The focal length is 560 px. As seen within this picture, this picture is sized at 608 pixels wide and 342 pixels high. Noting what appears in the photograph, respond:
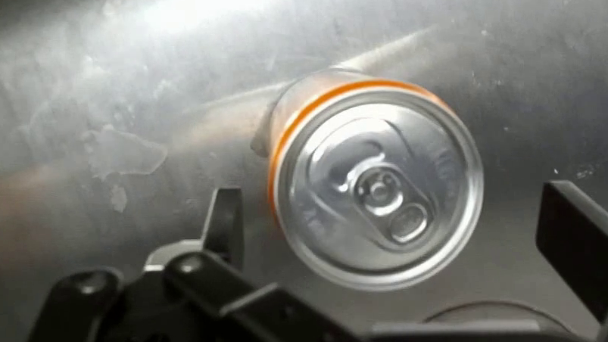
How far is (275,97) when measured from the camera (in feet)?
0.76

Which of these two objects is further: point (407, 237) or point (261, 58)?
point (261, 58)

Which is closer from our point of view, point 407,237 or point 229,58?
point 407,237

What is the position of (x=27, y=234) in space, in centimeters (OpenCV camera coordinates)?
(-11.6, 2.7, 23.1)

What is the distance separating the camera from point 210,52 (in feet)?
0.74

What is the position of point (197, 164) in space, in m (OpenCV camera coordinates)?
(-0.045, -0.003, 0.234)

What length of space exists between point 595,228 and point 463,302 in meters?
0.12

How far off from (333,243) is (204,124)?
3.47 inches

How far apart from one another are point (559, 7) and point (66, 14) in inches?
7.95

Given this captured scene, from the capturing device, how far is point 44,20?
8.61 inches

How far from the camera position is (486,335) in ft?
0.33

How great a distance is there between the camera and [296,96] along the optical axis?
22.5cm

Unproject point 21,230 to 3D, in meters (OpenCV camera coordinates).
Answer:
(-0.118, 0.025, 0.230)

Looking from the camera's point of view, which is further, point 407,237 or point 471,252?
point 471,252

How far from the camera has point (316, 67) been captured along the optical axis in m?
0.23

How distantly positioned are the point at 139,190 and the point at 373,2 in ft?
0.41

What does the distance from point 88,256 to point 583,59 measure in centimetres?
22.6

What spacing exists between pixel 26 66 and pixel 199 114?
0.07 meters

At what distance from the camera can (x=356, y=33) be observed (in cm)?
22.8

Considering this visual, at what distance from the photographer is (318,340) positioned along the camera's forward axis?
3.46 inches

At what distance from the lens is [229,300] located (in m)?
0.10
